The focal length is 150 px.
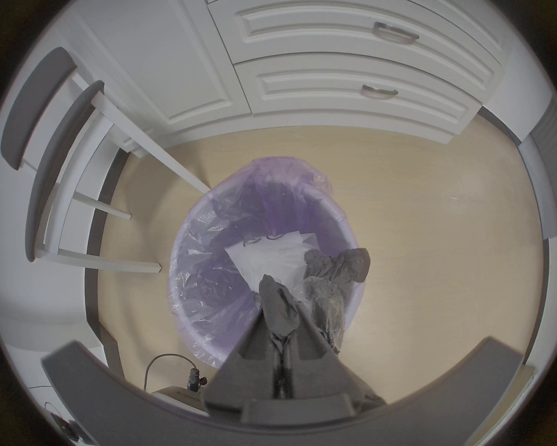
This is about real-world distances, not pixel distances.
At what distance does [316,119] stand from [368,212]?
35.5 centimetres

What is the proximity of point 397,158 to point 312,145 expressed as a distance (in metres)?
0.296

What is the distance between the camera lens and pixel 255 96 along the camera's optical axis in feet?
1.235

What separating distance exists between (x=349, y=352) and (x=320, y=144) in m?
0.616

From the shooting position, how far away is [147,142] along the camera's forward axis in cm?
23.0

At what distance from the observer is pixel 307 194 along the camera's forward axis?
16.3 cm

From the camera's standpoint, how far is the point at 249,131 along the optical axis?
0.526 meters

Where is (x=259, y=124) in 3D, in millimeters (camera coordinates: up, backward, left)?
(367, -496, 69)

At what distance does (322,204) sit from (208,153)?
0.564 m

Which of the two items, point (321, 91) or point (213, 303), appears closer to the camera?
point (213, 303)

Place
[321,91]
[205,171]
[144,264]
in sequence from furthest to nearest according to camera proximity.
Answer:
[205,171], [144,264], [321,91]

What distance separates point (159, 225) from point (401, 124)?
970mm

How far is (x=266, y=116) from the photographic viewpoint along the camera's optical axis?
0.459 meters

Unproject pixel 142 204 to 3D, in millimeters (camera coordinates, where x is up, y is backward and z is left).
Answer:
(88, -549, 630)

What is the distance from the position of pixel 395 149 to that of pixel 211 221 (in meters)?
0.596

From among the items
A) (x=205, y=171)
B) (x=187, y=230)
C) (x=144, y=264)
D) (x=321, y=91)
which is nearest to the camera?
(x=187, y=230)

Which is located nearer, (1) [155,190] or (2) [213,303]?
(2) [213,303]

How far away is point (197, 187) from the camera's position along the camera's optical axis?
427 millimetres

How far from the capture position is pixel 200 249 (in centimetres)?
20.0

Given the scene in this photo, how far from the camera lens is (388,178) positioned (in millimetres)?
386

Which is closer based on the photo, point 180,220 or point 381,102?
point 381,102

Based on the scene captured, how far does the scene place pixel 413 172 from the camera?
1.227 ft

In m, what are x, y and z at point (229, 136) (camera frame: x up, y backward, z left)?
(0.352, -0.541, 0.196)
